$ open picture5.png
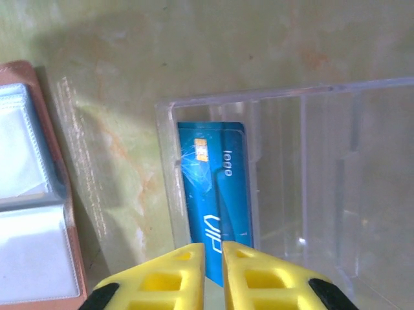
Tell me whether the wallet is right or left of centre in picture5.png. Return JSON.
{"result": "left"}
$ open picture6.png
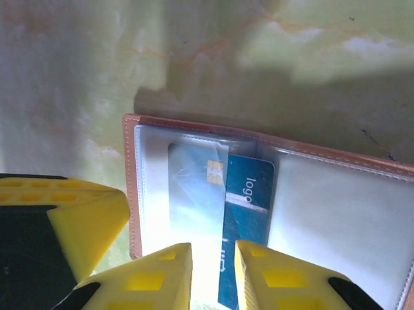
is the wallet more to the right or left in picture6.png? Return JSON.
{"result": "right"}
